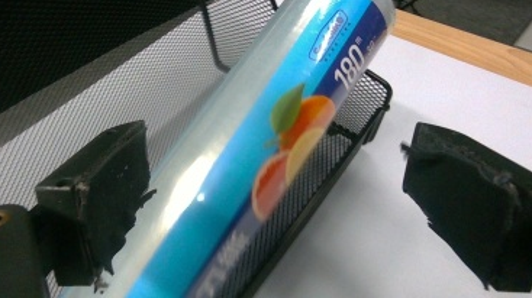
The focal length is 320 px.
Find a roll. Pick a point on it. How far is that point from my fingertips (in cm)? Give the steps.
Where the fingertips would meet: pixel (269, 142), depth ≈ 11.2 cm
Roll: pixel (279, 130), depth ≈ 14.7 cm
Ahead = object depth - fingertip depth = 14.7 - 11.2 = 3.5 cm
Right of the fingertips ≈ 0.7 cm
Down from the fingertips ≈ -0.3 cm
Total distance = √(ahead² + right² + down²) = √(3.5² + 0.7² + (-0.3)²) = 3.6 cm
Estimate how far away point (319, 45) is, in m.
0.15
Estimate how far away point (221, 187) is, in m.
0.14
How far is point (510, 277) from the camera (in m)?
0.07
